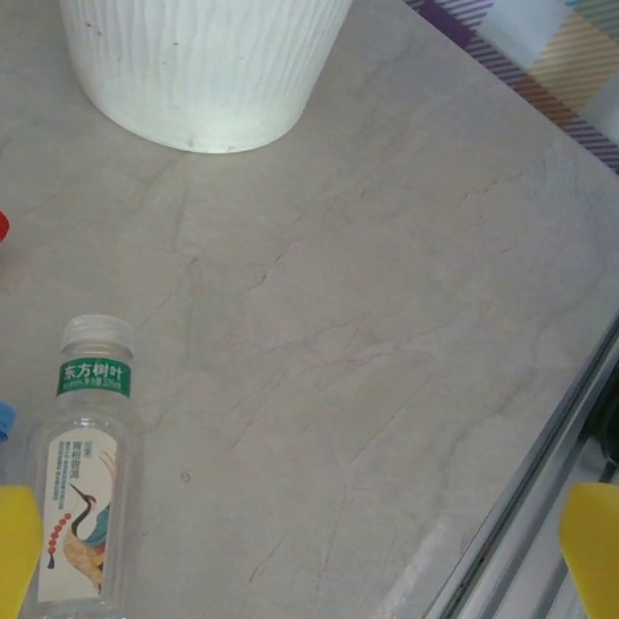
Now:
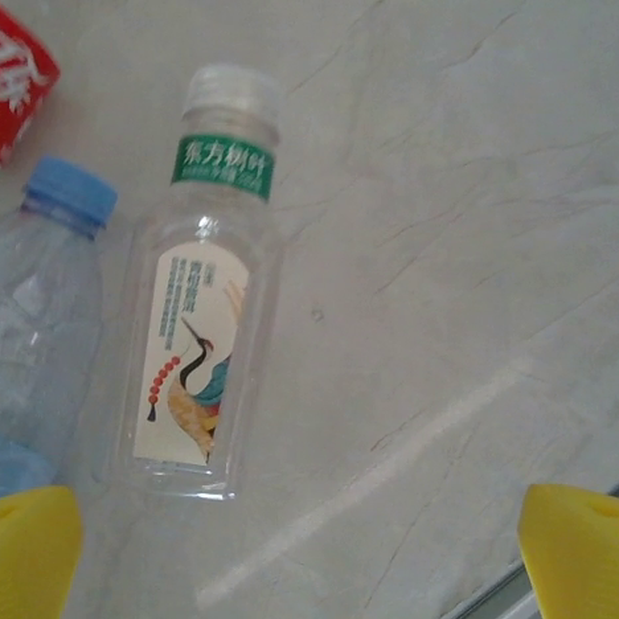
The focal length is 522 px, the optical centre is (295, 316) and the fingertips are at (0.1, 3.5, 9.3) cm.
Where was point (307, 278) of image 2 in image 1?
[172, 450]
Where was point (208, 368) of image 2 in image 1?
[93, 517]
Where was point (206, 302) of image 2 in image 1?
[87, 468]
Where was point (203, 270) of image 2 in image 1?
[82, 446]
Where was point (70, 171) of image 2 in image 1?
out of view
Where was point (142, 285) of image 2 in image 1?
[38, 466]
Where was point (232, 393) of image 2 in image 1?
[114, 532]
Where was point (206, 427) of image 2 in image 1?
[96, 564]
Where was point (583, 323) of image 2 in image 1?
[391, 440]
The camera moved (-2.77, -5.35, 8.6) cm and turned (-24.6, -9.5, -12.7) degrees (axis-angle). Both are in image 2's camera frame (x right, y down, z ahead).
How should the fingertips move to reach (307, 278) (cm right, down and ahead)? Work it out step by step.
Match in image 1: (172, 450)
Lens distortion: small
Corrected for the turn = (172, 450) rotated by (24.6, 9.5, 12.7) degrees = (261, 203)
Parallax in y = 203 − 278 = -75 px
Pixels from centre = 203 − 316 = -113 px
Depth = (focal length × move down − pixels from centre × move ahead) / parallax = (522 × (-5.35) − (-113) × 8.6) / (-75) = (-2792.7 − (-971.8)) / (-75) = -1820.9 / (-75) = 24.3 cm
Right of the camera = (x − centre x) × depth / focal length = (307 − 295) × 24.3 / 522 = 0.6 cm
Down from the camera = (y − centre y) × depth / focal length = (278 − 316) × 24.3 / 522 = -1.8 cm
From the fingertips = (right, down, depth) − fingertips = (0.6, -1.8, 24.3) − (0.1, 3.5, 9.3) = (0.5, -5.3, 15.0) cm
Is that point where the fingertips would close? no
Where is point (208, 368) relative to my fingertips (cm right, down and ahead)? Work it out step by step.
Match in image 1: (93, 517)
Lens distortion: small
Corrected for the turn = (93, 517) rotated by (24.6, 9.5, 12.7) degrees = (184, 246)
Parallax in y = 246 − 368 = -122 px
Pixels from centre = 246 − 316 = -70 px
Depth = (focal length × move down − pixels from centre × move ahead) / parallax = (522 × (-5.35) − (-70) × 8.6) / (-122) = (-2792.7 − (-602)) / (-122) = -2190.7 / (-122) = 18.0 cm
Right of the camera = (x − centre x) × depth / focal length = (208 − 295) × 18.0 / 522 = -3.0 cm
Down from the camera = (y − centre y) × depth / focal length = (368 − 316) × 18.0 / 522 = 1.8 cm
From the fingertips = (right, down, depth) − fingertips = (-3.0, 1.8, 18.0) − (0.1, 3.5, 9.3) = (-3.1, -1.7, 8.7) cm
Is that point where the fingertips would close? no
